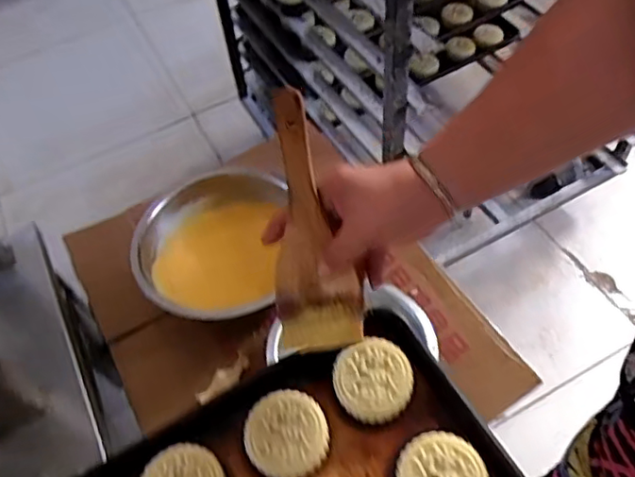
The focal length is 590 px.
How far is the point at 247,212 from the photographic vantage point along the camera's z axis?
812mm

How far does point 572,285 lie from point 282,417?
1040 mm

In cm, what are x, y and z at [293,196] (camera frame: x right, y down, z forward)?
(-2.0, -3.4, 48.8)

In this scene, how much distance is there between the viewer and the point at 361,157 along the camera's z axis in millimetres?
1109

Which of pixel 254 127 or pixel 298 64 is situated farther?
pixel 254 127

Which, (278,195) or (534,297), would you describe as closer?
(278,195)

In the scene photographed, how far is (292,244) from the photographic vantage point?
0.502m

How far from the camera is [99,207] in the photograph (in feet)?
5.411

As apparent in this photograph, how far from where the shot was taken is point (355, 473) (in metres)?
0.510

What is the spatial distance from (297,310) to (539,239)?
3.461 feet

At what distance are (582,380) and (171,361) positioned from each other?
892mm

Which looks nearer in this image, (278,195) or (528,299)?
(278,195)

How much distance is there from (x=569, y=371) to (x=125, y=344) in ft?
3.056

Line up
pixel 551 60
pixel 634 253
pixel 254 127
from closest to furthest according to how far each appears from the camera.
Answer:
pixel 551 60 → pixel 634 253 → pixel 254 127

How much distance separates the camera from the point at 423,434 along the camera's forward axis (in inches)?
19.47

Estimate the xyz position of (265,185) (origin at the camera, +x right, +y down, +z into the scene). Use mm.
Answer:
(-71, -72, 805)

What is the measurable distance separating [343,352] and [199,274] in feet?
1.042

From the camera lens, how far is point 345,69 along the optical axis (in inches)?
41.11

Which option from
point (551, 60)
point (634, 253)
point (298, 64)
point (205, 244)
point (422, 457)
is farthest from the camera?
point (634, 253)

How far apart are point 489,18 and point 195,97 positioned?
0.903 meters

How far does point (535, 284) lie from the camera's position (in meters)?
1.372

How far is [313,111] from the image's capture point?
128.8 centimetres

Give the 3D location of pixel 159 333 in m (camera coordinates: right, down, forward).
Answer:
(-0.204, 0.123, 0.765)
